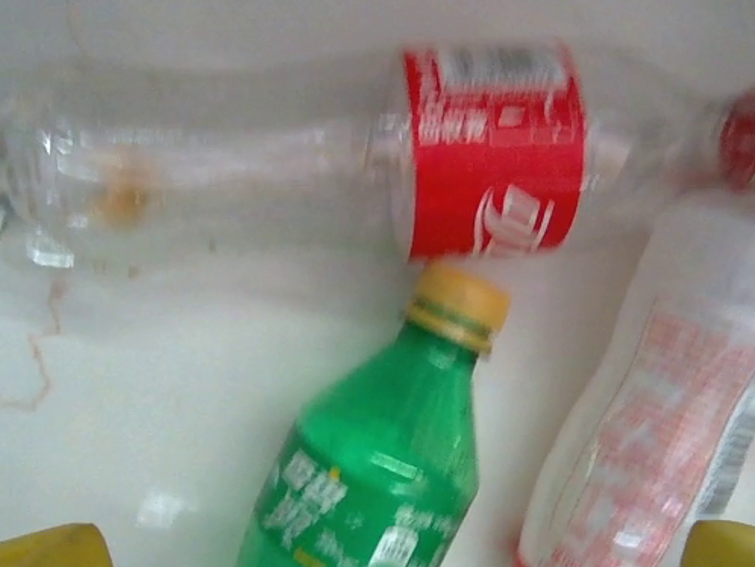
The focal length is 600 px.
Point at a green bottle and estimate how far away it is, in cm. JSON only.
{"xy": [369, 545], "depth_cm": 16.2}
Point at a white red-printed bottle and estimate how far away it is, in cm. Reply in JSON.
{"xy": [672, 438], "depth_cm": 17.1}
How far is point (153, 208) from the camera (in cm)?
16.7
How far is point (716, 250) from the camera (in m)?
0.17
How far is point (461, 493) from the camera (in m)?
0.17
